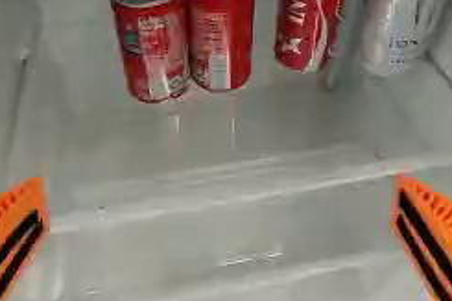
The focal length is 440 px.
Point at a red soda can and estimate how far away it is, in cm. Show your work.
Position in the image: (309, 12)
Edge pixels: (279, 5), (342, 11)
Size in pixels = √((342 - 279)² + (11 - 5)²) = 63 px
True size ≈ 5.3 cm
Depth = focal length · true size / size in pixels = 440 · 5.3 / 63 = 37.0 cm
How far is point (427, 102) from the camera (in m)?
0.421
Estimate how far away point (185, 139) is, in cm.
55.2
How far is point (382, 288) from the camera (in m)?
0.597
